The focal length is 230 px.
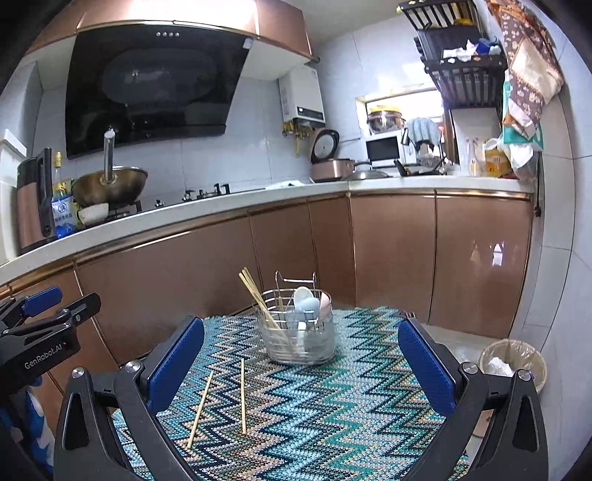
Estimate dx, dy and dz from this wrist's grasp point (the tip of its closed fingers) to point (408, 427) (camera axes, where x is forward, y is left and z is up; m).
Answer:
(0.100, -0.154, -0.218)

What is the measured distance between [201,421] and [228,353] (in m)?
0.194

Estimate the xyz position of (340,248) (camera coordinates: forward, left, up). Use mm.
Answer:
(1127, -195, 20)

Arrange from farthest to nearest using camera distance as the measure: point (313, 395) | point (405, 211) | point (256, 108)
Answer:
point (256, 108)
point (405, 211)
point (313, 395)

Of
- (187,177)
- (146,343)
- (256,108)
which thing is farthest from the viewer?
(256,108)

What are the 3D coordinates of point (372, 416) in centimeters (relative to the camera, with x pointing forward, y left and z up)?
(26.8, -10.7, -24.9)

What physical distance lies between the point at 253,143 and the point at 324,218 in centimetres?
76.0

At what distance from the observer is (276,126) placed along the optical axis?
1.437m

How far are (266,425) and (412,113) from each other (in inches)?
71.29

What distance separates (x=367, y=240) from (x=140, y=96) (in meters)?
1.296

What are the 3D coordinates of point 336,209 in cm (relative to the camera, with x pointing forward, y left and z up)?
(107.5, -17.0, 20.2)

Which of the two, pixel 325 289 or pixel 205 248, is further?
pixel 325 289

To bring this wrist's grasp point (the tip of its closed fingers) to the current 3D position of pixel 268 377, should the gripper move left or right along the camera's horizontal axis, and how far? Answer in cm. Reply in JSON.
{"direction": "left", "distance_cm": 6.4}

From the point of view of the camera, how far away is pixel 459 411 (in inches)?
1.73

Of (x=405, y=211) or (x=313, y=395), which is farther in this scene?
(x=405, y=211)

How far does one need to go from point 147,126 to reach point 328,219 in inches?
39.39

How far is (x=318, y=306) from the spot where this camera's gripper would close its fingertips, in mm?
256

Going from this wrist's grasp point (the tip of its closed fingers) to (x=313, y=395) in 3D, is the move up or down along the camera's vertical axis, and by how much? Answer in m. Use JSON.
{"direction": "down", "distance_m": 0.206}

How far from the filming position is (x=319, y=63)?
1.513 m

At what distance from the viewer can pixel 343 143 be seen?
5.386ft

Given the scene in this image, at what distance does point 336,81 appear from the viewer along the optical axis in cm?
148.5

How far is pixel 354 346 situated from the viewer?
0.442 meters

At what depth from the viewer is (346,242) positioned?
3.824 ft

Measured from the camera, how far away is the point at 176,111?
0.818 metres

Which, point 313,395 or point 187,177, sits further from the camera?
point 187,177

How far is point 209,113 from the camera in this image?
96.8cm

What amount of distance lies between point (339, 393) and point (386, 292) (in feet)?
2.933
